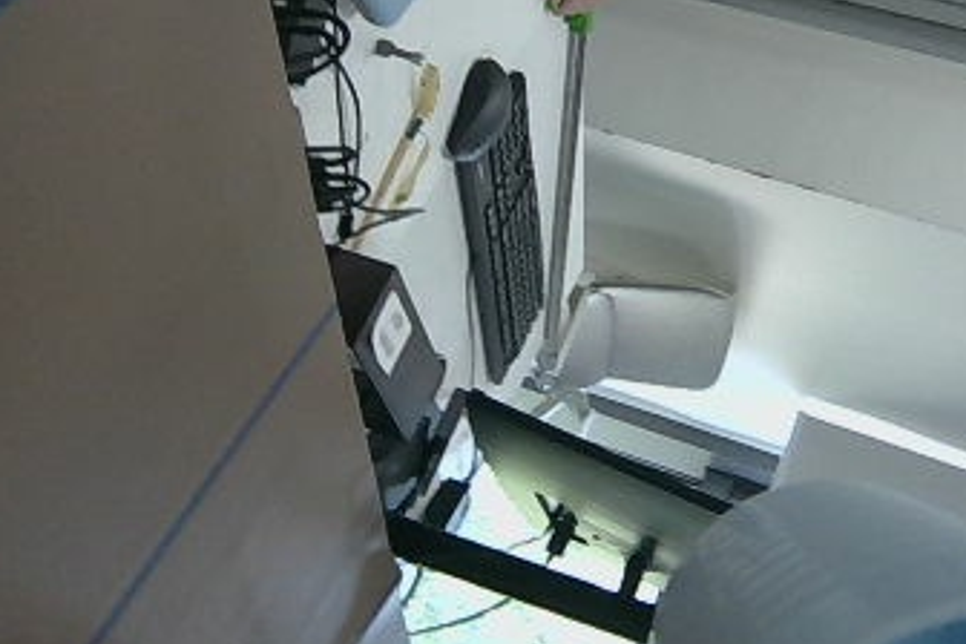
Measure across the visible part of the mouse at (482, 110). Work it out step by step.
Real size ≈ 10.0 cm
Opposite edges: (468, 159), (497, 62)
Size in the image = √((497 − 468)² + (159 − 62)²) = 101 px
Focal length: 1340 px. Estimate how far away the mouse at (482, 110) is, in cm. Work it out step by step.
Depth = focal length × real size ÷ size in the image = 1340 × 10.0 ÷ 101 = 132.7 cm
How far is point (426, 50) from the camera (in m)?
1.205
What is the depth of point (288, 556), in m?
0.975
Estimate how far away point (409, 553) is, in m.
1.354
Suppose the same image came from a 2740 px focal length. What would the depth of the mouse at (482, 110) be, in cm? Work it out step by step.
Depth = focal length × real size ÷ size in the image = 2740 × 10.0 ÷ 101 = 271.3 cm
